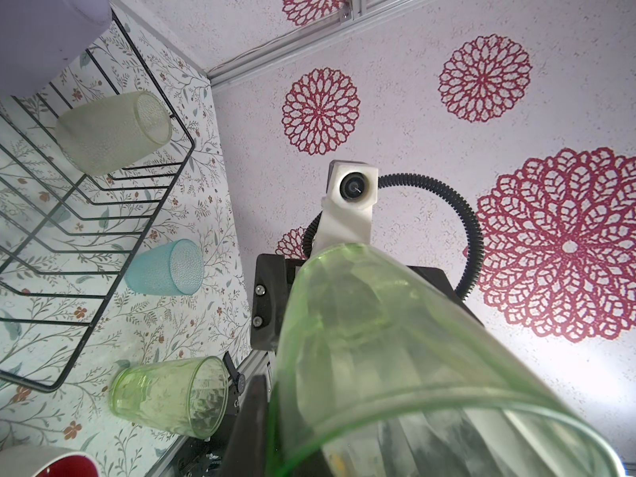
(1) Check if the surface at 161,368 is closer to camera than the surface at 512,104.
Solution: yep
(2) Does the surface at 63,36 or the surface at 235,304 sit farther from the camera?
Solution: the surface at 235,304
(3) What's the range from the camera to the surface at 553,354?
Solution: ~669 mm
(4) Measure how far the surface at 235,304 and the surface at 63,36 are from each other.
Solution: ~561 mm
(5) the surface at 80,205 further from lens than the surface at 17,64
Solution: yep
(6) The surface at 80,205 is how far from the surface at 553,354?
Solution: ~930 mm
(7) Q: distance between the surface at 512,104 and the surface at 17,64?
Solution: ~813 mm
